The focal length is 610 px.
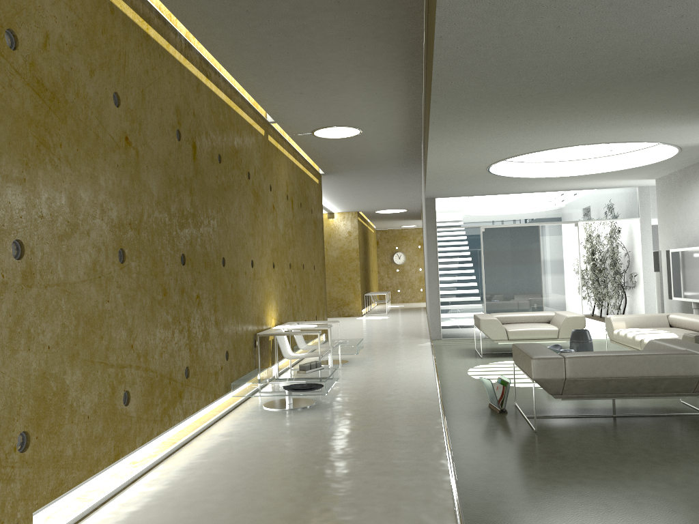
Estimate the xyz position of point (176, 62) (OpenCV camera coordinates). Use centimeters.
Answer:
(-139, -161, 488)

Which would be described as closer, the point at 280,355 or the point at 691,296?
the point at 280,355

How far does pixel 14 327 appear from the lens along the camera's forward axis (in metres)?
2.80

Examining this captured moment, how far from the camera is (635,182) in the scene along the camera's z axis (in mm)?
10622

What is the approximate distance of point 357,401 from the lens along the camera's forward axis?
6090mm

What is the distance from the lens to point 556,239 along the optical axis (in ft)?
37.0

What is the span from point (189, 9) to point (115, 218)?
5.90 feet

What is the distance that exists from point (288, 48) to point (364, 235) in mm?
15918

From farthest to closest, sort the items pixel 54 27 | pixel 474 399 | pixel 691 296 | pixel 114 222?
pixel 691 296
pixel 474 399
pixel 114 222
pixel 54 27

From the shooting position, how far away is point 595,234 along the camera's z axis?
1283 centimetres

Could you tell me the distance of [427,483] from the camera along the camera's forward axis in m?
3.63

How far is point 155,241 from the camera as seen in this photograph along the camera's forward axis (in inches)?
171

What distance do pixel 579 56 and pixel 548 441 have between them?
8.96ft

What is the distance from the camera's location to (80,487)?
3.34m

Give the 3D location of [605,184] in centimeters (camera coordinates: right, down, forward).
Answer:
(453, -137, 1072)

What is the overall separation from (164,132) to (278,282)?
12.2 feet

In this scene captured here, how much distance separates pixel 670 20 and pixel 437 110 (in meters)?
2.10

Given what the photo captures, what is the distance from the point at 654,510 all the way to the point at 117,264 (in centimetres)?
333

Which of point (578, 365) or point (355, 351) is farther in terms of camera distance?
point (355, 351)

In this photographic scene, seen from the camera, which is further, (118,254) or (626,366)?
(626,366)

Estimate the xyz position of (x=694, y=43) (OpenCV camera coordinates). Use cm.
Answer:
(228, -144, 400)

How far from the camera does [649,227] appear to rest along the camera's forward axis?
36.5 ft

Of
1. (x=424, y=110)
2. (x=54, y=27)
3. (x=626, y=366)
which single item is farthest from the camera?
(x=424, y=110)
